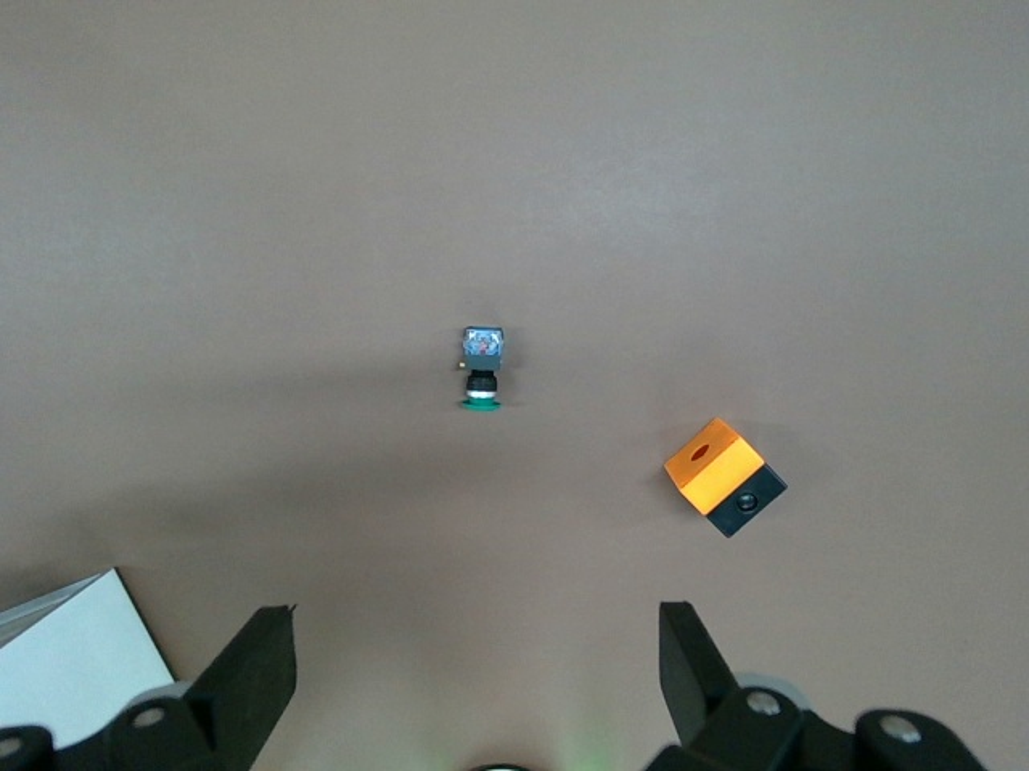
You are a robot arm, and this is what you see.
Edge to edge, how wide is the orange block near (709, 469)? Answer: 2.8in
